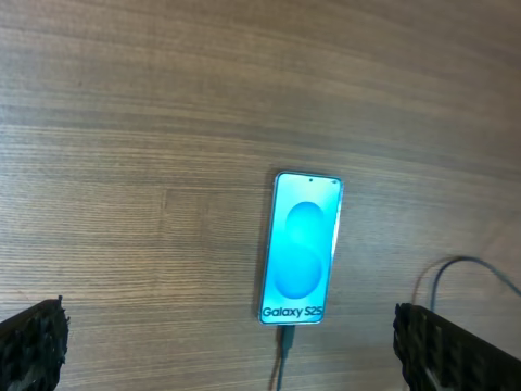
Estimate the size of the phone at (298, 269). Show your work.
True size ≈ 14.5 cm
Edge pixels: (292, 322), (310, 173)
Size in the image = √((310 - 292)² + (322 - 173)²) = 150 px
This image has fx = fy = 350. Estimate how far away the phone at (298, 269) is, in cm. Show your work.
Distance = focal length · true size / size in the image = 350 · 14.5 / 150 = 33.8 cm
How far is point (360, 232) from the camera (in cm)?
36.6
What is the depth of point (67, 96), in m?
0.270
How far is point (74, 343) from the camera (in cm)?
29.0
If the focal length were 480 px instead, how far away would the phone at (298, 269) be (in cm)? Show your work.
Distance = focal length · true size / size in the image = 480 · 14.5 / 150 = 46.4 cm
